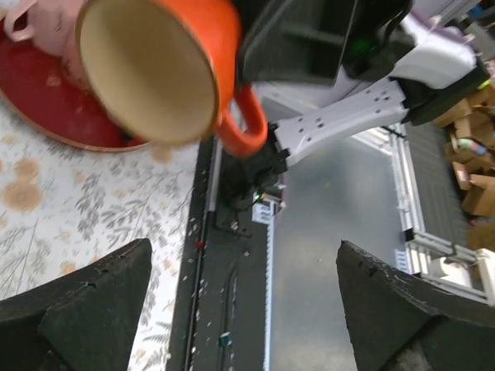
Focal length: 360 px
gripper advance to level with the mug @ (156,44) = 4 cm
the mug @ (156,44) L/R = left
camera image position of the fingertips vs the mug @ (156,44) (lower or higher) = lower
